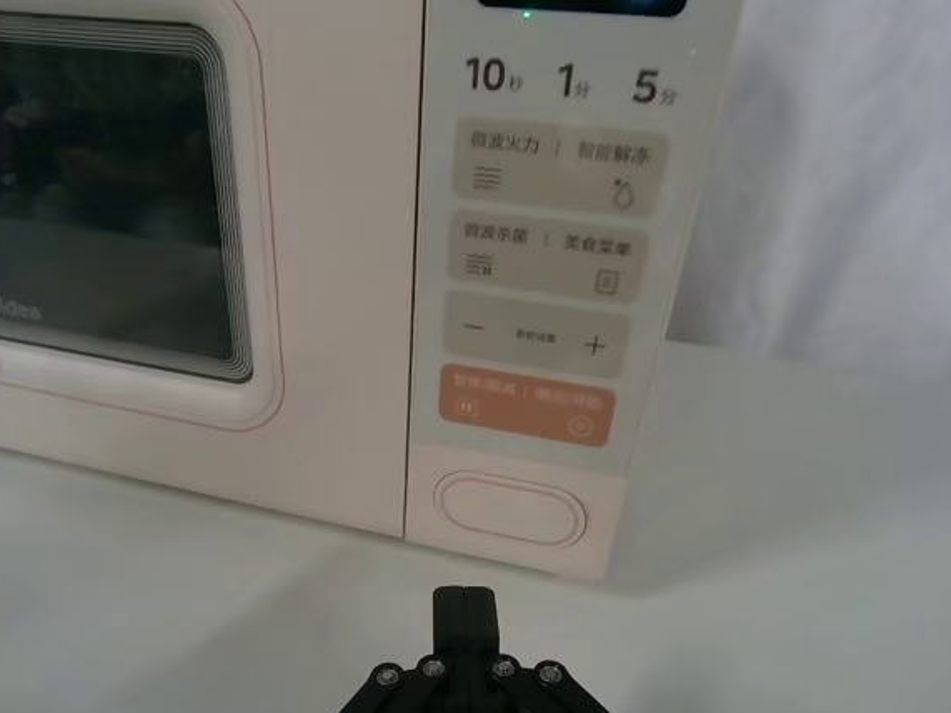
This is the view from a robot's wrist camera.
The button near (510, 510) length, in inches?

That's around 2.2 inches.

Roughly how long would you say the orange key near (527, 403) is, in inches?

close to 2.3 inches

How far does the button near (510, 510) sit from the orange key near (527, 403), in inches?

Somewhere around 1.9 inches.

